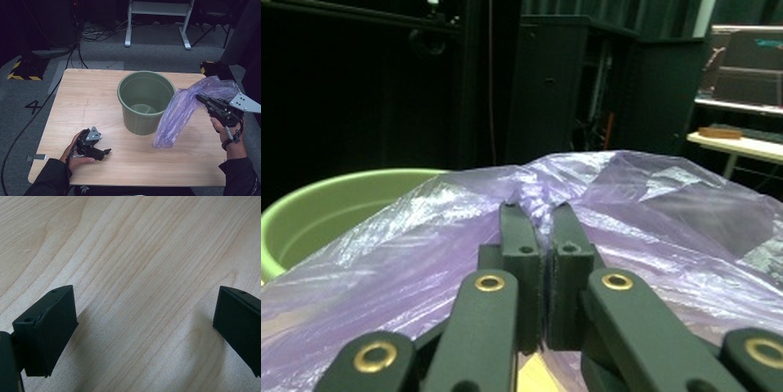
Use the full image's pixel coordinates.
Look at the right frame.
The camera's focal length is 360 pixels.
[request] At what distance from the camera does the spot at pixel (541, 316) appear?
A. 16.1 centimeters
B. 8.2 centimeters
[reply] B
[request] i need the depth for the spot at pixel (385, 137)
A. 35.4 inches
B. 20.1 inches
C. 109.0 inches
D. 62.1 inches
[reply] D
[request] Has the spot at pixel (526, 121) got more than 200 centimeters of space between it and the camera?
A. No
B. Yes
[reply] A
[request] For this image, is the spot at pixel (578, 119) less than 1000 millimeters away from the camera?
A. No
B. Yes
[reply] A
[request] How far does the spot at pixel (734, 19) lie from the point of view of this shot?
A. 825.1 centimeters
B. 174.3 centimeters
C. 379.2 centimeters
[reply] B
